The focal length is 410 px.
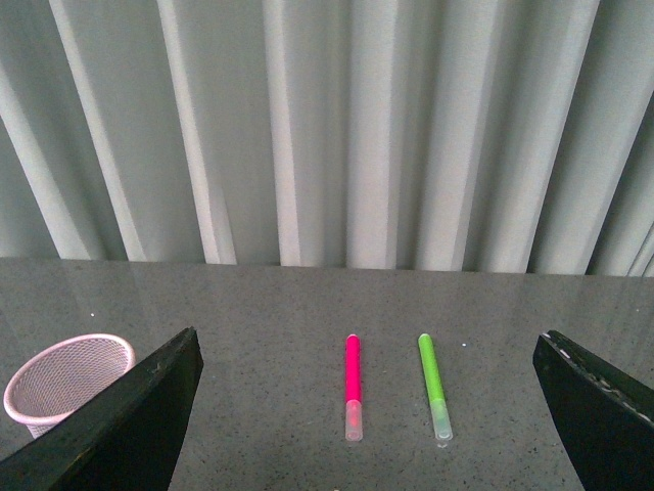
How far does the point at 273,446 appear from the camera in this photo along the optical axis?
0.38m

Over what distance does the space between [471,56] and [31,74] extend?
1.898 ft

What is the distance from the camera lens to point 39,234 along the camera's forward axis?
71.0 centimetres

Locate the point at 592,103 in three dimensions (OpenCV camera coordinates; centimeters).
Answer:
(34.0, -18.9, 51.8)

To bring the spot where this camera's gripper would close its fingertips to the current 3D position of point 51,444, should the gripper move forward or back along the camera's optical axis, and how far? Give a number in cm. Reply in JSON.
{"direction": "back", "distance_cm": 3.8}

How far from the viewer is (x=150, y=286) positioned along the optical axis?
0.61 meters

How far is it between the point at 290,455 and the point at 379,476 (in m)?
0.08

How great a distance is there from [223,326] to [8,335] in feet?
0.91

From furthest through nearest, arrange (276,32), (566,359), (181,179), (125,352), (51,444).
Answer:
(181,179) > (276,32) > (125,352) > (566,359) > (51,444)

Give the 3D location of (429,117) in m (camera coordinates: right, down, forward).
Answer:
(0.142, -0.186, 0.566)

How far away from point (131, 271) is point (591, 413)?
678mm

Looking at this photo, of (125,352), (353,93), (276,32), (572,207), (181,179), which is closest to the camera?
(125,352)

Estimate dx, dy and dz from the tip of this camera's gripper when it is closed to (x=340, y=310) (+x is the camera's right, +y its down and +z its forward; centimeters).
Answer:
(1.0, 6.0, 45.9)

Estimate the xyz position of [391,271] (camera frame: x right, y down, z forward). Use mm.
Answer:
(102, 33, 647)

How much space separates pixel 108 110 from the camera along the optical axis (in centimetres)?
54.0

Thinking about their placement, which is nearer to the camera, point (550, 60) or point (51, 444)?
point (51, 444)

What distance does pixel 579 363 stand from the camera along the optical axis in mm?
83

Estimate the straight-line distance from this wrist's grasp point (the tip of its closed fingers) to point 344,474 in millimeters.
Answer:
309

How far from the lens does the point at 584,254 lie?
24.52 inches

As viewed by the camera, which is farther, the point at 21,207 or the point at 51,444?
the point at 21,207

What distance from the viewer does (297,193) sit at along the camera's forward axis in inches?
23.33

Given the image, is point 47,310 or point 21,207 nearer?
point 47,310

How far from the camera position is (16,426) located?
407 mm

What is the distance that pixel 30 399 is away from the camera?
1.068 ft

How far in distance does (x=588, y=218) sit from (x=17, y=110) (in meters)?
0.81

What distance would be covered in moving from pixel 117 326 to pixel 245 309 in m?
0.17

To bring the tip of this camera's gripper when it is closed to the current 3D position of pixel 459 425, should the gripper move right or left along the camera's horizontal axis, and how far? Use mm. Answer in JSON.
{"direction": "right", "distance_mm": 121}
